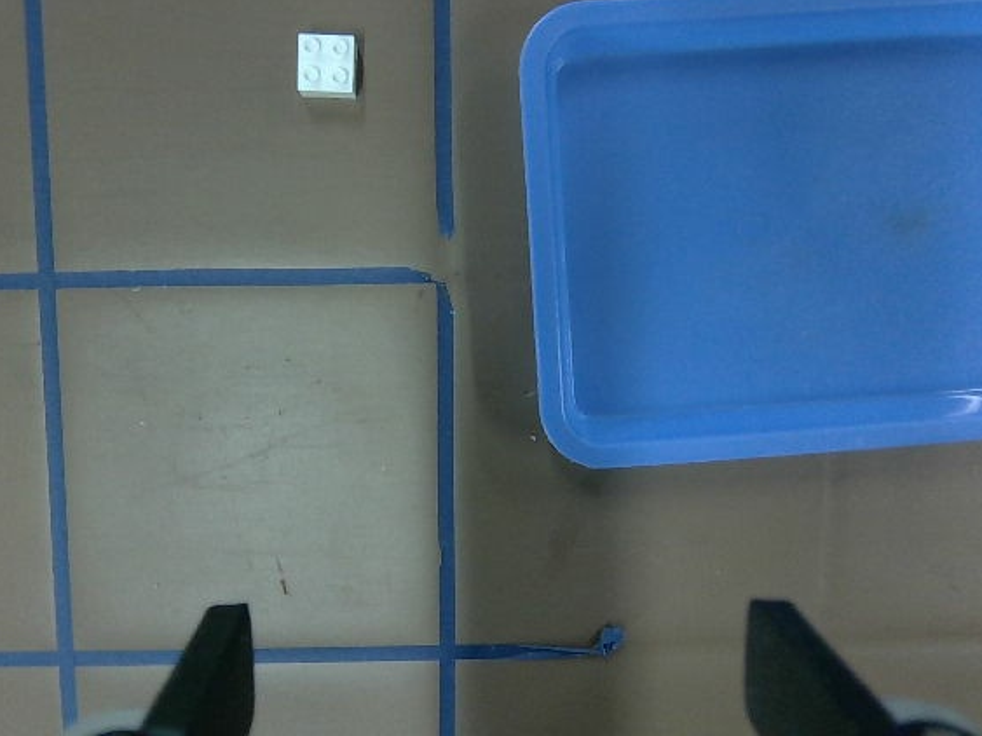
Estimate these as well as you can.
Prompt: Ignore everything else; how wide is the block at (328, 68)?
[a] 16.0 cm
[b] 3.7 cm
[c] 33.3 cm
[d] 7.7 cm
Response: b

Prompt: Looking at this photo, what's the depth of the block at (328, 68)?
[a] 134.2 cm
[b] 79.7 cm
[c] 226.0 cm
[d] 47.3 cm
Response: d

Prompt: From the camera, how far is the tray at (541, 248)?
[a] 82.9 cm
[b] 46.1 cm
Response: b

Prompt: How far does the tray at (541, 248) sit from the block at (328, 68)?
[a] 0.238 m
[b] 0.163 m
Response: b

